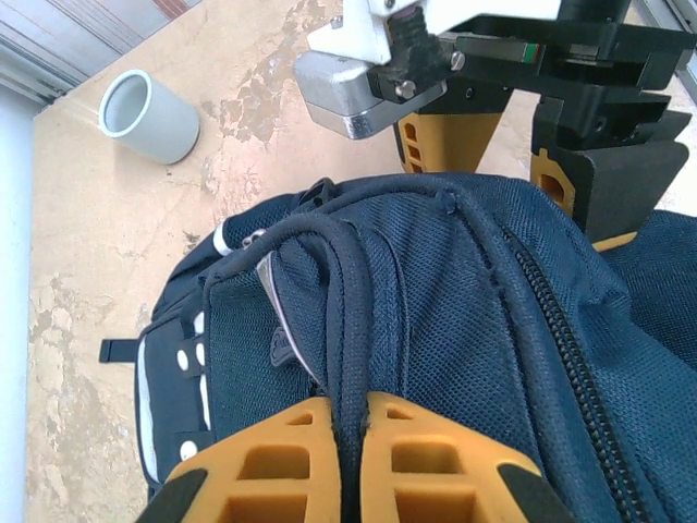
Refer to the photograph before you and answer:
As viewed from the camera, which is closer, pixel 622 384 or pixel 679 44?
pixel 622 384

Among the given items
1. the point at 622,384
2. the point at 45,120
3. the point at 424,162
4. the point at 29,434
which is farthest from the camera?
the point at 45,120

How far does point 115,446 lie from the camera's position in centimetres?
42.4

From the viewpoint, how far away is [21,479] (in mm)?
470

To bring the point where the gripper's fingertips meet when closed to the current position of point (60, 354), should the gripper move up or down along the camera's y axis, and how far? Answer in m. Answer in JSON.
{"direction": "down", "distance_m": 0.077}

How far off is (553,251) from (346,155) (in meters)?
0.298

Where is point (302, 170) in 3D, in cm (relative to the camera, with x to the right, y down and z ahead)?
(-4.0, -8.4, 40.3)

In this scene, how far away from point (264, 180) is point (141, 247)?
0.170 m

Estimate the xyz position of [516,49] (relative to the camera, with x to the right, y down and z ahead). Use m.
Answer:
(0.060, -0.073, 0.146)

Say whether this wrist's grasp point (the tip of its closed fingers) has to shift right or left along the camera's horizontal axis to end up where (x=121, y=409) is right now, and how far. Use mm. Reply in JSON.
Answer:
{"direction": "left", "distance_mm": 229}

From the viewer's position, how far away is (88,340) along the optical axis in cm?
47.5

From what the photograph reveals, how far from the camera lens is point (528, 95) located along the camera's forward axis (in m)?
0.330

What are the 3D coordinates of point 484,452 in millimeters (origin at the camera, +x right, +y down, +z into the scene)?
(22, 30, 65)

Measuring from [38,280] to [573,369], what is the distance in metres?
0.629

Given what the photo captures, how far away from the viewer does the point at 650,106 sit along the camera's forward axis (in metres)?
0.140

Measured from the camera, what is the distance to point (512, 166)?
32.2 centimetres

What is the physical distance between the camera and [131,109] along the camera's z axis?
17.80 inches

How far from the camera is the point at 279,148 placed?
1.381 ft

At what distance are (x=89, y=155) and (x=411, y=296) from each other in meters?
0.586

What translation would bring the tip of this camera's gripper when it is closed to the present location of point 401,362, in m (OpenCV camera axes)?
(0.012, -0.010, 0.005)

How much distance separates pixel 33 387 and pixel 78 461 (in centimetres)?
12.1

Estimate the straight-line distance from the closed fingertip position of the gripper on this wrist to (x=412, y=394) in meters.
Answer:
0.015

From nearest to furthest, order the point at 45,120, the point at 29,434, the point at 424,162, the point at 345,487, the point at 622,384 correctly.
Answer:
the point at 345,487, the point at 622,384, the point at 424,162, the point at 29,434, the point at 45,120

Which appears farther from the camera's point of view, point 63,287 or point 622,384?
point 63,287

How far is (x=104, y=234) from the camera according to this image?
0.504 meters

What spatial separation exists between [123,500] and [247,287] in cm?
38.5
